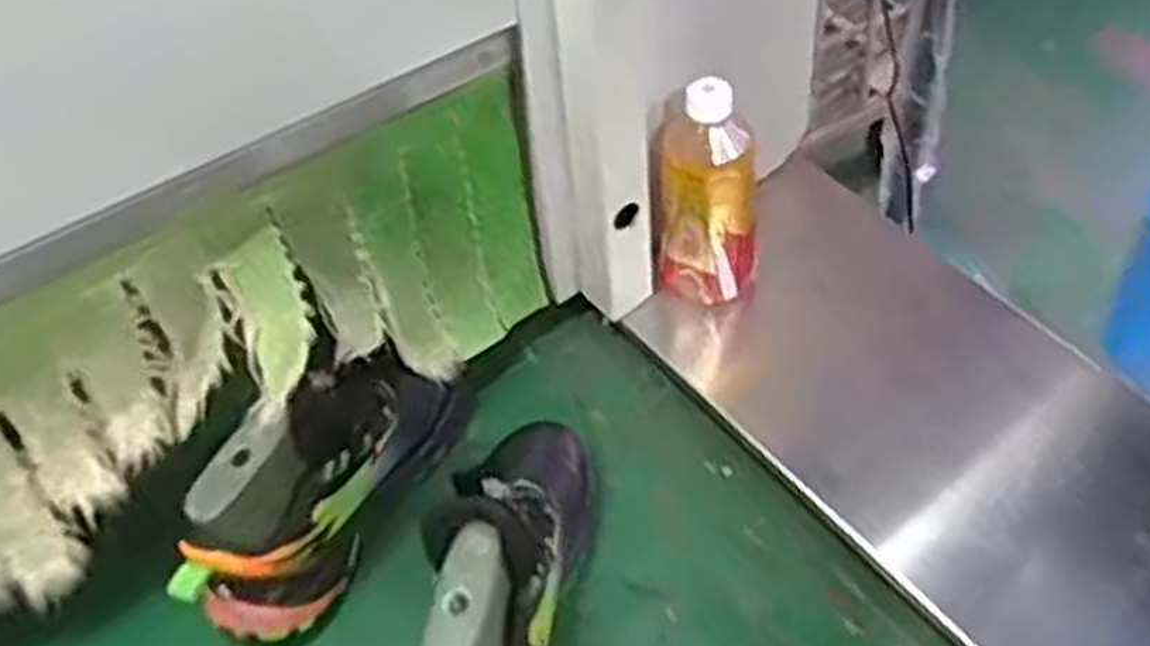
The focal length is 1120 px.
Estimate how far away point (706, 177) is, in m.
0.79
